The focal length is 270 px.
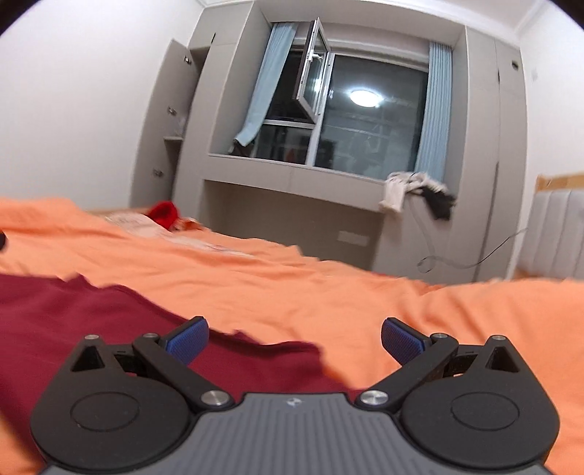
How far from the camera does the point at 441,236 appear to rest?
1.698m

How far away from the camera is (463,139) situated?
1.599 meters

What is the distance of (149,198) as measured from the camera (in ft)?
6.990

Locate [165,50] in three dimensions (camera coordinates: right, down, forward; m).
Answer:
(-1.130, -1.781, 1.652)

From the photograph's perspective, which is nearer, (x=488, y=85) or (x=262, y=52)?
(x=488, y=85)

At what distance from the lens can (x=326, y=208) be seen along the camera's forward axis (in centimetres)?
236.5

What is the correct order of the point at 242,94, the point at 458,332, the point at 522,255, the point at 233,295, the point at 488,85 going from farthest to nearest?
the point at 242,94 > the point at 488,85 > the point at 522,255 > the point at 233,295 > the point at 458,332

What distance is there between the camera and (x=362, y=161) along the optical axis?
254.5cm

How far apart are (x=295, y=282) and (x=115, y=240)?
50.7 cm

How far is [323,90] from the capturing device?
7.699 ft

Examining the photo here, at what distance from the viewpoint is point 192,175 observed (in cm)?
202.0

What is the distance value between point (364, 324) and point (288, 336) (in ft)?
0.461

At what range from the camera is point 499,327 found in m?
0.337

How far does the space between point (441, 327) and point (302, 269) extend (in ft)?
1.245

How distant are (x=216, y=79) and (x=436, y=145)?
197.5cm

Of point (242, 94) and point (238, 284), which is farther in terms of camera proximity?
point (242, 94)

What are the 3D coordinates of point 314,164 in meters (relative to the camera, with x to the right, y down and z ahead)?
(0.191, -0.902, 2.584)
